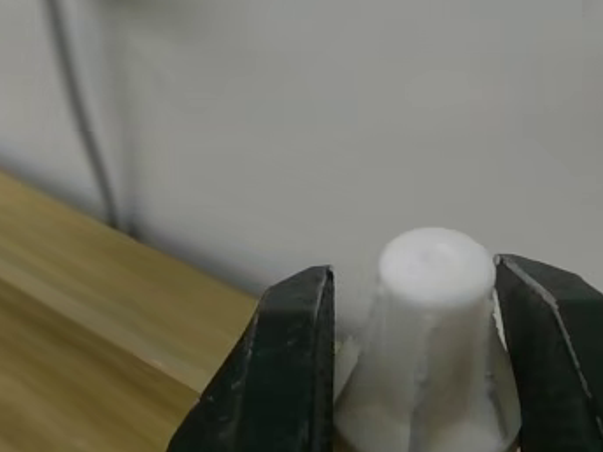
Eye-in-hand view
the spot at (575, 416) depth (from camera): 6.6 cm.
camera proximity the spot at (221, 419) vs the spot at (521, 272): The spot at (221, 419).
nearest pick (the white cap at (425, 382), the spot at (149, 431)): The white cap at (425, 382).
